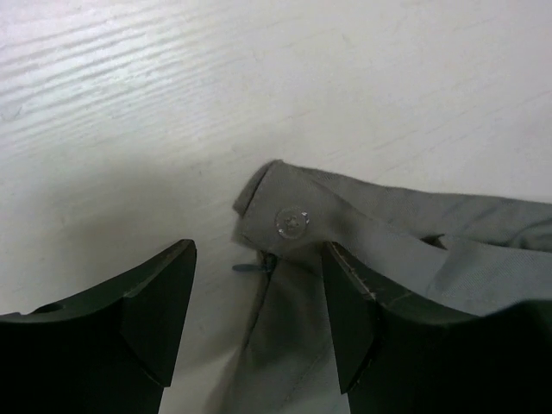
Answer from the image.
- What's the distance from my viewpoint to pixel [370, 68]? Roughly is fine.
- ~17 centimeters
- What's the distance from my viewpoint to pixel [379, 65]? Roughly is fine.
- ~17 centimeters
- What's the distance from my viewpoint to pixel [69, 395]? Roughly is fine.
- ~6 centimeters
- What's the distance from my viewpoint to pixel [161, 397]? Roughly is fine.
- ~11 centimeters
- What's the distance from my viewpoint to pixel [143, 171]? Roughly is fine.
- ~14 centimeters
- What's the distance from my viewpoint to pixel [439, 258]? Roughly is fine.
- ~20 centimeters
